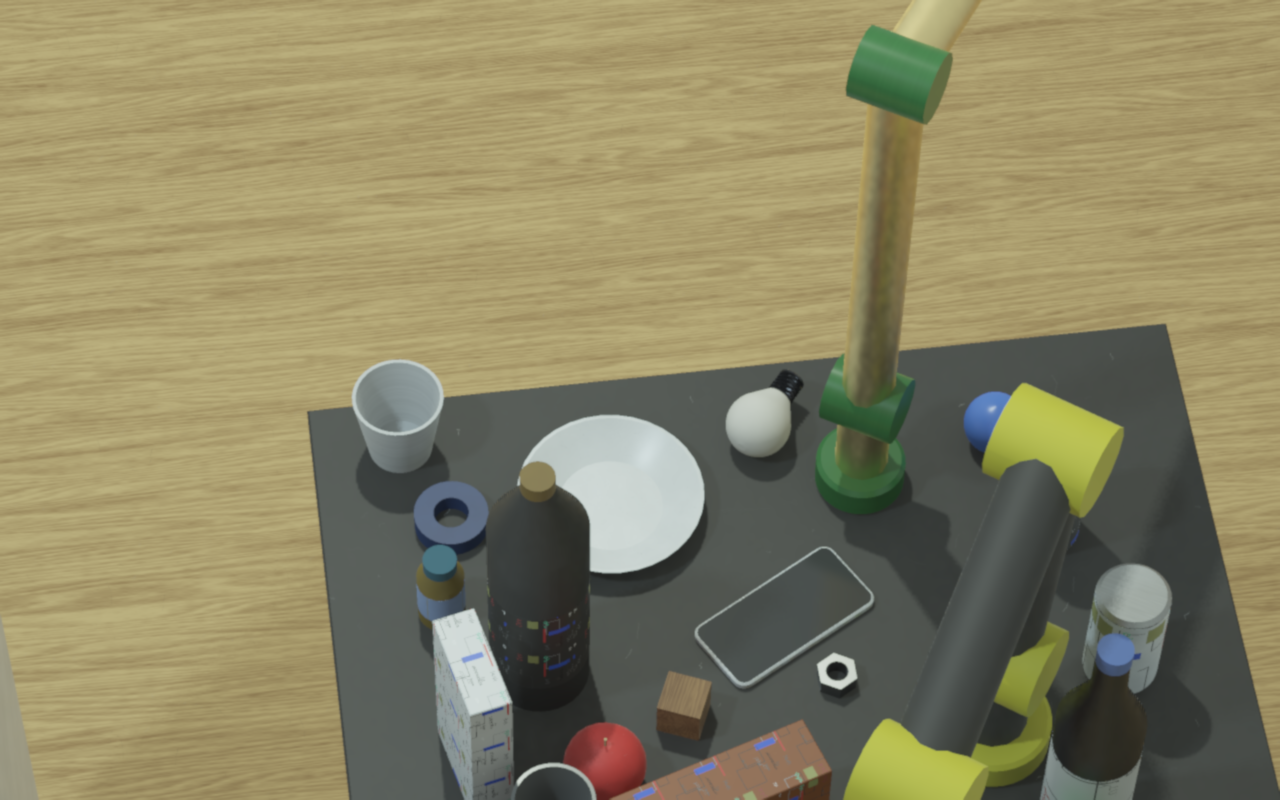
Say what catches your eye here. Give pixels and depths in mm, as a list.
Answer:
- phone (784, 617): 3904 mm
- bottle (440, 585): 3845 mm

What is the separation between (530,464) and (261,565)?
1270 mm

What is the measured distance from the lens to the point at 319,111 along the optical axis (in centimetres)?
520.3

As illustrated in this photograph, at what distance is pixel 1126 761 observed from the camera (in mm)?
3636

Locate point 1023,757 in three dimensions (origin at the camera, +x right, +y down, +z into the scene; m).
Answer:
(0.331, 0.309, 3.797)

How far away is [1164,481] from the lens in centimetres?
400.0

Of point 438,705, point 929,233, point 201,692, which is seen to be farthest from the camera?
point 929,233

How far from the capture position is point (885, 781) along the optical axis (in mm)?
3400

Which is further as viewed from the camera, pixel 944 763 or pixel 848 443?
pixel 848 443

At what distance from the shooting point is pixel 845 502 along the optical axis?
3959 millimetres

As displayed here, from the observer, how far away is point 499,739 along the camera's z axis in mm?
3688

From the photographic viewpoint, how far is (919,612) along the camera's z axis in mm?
3918

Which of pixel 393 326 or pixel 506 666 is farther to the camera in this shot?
pixel 393 326

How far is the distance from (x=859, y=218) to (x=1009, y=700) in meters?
0.43

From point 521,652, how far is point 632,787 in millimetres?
150

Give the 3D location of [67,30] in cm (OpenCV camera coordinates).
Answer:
(-68.5, -44.2, 526.6)

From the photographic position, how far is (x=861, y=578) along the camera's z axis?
12.917 feet

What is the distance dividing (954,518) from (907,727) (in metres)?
0.57
